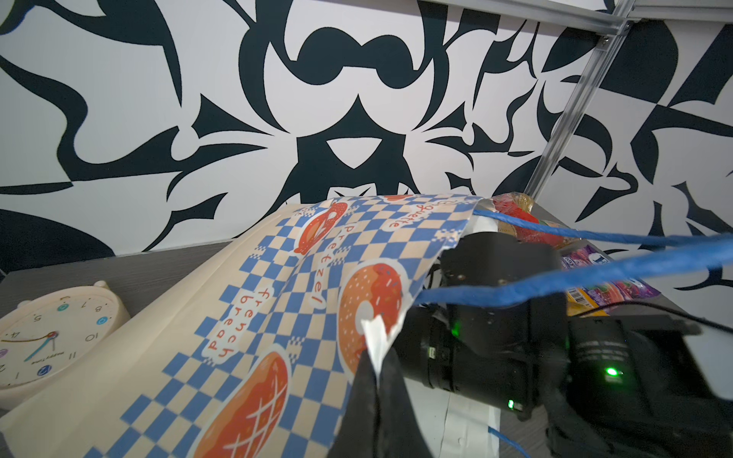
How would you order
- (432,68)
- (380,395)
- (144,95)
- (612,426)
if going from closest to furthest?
1. (380,395)
2. (612,426)
3. (144,95)
4. (432,68)

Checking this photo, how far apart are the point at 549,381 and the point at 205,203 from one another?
53.8cm

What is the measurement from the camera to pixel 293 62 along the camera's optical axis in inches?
16.07

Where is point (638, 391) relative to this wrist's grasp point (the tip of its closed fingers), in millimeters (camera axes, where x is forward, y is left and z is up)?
(40, -138, -34)

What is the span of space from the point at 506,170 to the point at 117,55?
82.5cm

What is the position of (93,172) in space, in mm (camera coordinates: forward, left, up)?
(385, 427, 65)

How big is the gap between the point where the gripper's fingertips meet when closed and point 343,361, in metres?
0.016

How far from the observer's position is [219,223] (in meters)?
0.500

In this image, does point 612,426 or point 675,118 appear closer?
point 612,426

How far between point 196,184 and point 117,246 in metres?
0.174

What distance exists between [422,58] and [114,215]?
594mm

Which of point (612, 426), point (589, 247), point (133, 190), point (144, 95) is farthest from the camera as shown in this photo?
point (589, 247)

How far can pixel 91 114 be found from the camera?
351mm

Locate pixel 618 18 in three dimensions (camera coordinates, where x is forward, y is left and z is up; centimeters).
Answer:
(55.7, -53.0, 41.1)

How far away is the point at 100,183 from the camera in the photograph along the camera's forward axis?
15.57 inches

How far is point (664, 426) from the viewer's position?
0.400 feet

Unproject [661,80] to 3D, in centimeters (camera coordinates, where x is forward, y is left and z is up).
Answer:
(54.0, -60.7, 27.4)

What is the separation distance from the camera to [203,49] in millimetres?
358

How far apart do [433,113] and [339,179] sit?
242mm

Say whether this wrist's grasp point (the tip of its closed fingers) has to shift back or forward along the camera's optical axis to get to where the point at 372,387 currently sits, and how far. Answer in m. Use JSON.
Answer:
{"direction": "back", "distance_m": 0.022}

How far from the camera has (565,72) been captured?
0.627m

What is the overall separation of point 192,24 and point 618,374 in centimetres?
53.7

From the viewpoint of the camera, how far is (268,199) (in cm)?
51.4

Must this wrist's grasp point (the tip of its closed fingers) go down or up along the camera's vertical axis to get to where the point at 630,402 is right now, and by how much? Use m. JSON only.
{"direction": "down", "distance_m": 0.039}

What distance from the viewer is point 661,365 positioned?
5.35 inches

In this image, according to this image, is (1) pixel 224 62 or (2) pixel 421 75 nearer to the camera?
(1) pixel 224 62

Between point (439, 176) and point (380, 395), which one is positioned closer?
point (380, 395)
